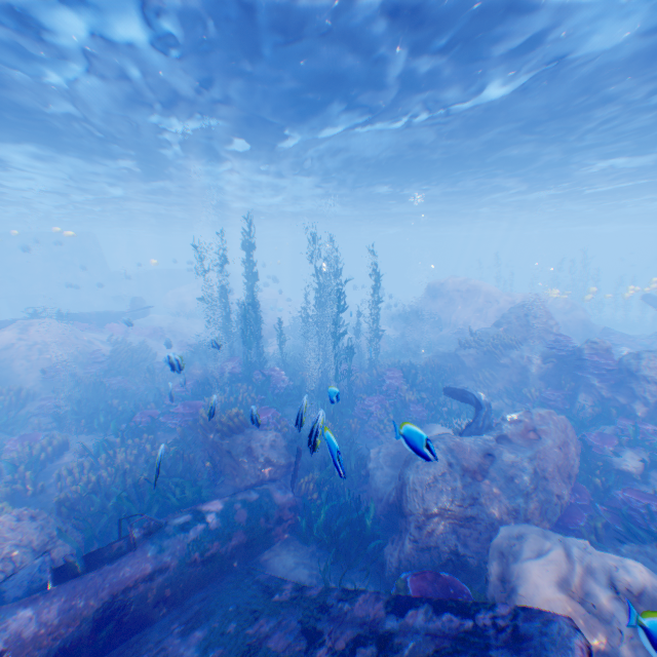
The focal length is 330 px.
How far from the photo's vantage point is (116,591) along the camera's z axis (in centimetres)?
512

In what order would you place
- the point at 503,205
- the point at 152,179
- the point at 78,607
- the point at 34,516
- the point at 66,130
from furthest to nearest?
the point at 503,205 > the point at 152,179 > the point at 66,130 > the point at 34,516 > the point at 78,607

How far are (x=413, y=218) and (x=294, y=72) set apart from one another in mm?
33456

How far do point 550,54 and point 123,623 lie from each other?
56.8 feet

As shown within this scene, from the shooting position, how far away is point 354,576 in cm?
685

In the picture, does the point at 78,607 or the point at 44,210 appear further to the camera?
the point at 44,210

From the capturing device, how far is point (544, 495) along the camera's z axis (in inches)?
299

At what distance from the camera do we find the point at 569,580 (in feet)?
15.5

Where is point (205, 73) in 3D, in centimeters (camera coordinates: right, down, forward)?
(-410, -853, 1098)

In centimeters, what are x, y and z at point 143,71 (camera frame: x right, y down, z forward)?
(-611, -848, 1084)

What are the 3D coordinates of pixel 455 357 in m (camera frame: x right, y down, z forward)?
(6.80, 1.57, 17.61)

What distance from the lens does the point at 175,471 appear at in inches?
382

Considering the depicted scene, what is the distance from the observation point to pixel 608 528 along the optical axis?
843cm

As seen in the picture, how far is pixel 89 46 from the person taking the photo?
31.6 feet

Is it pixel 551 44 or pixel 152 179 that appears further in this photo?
pixel 152 179

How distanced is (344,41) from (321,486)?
13104mm

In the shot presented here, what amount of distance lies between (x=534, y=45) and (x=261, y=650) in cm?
1557

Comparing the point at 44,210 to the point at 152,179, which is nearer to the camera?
the point at 152,179

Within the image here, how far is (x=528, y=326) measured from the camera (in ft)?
52.8

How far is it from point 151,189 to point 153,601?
92.6 feet

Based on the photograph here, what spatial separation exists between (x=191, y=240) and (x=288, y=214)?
39.2 meters

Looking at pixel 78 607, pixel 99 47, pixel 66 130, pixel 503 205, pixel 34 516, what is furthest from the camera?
pixel 503 205

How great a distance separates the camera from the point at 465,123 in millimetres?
14945
